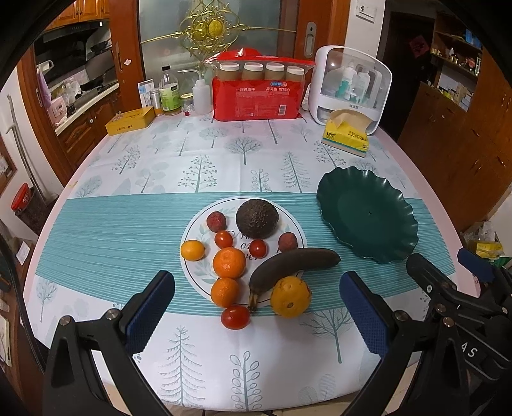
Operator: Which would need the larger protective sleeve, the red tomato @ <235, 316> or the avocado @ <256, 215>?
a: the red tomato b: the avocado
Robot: b
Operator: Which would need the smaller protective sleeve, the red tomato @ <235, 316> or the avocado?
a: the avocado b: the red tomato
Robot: b
